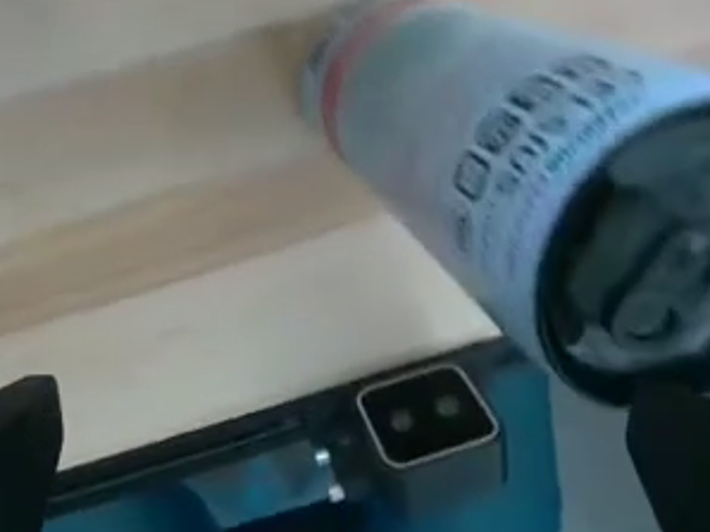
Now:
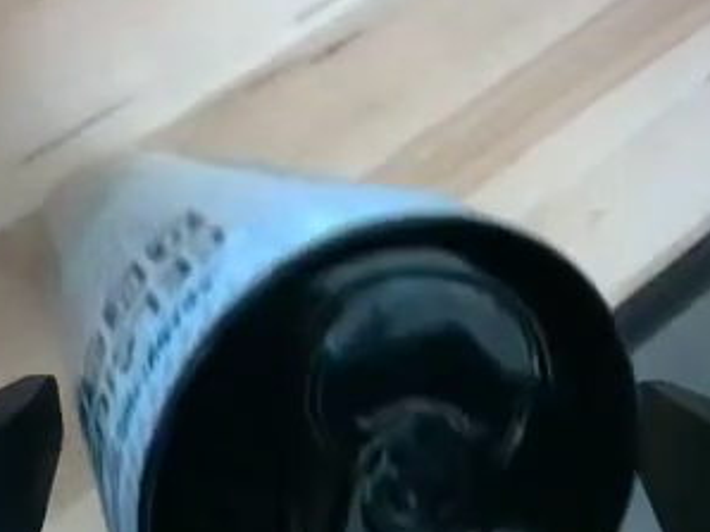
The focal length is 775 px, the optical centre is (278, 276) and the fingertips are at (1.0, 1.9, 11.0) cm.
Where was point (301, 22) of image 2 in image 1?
out of view
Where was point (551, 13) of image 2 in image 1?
out of view
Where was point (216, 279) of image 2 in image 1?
[643, 98]
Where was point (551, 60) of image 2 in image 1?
out of view
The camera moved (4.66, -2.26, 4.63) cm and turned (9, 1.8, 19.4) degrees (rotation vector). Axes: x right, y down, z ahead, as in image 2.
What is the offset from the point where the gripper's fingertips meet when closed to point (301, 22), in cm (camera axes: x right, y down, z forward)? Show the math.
Same point in image 1: out of view, so can't triangulate
Depth by eye ≈ 22.0 cm
Right of the camera = (x − centre x) × depth ÷ focal length = (301 − 278) × 22.0 ÷ 775 = 0.7 cm
Down from the camera = (y − centre y) × depth ÷ focal length = (22 − 276) × 22.0 ÷ 775 = -7.2 cm
From the fingertips = (right, down, depth) − fingertips = (0.7, -7.2, 22.0) − (1.0, 1.9, 11.0) = (-0.3, -9.1, 11.0) cm
Between the fingers? no
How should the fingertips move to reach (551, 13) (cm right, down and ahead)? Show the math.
Same point in image 1: out of view, so can't triangulate
Depth by eye ≈ 24.7 cm
Right of the camera ≈ 8.8 cm
Down from the camera ≈ -8.5 cm
From the fingertips = (right, down, depth) − fingertips = (8.8, -8.5, 24.7) − (1.0, 1.9, 11.0) = (7.8, -10.4, 13.7) cm
Between the fingers? no
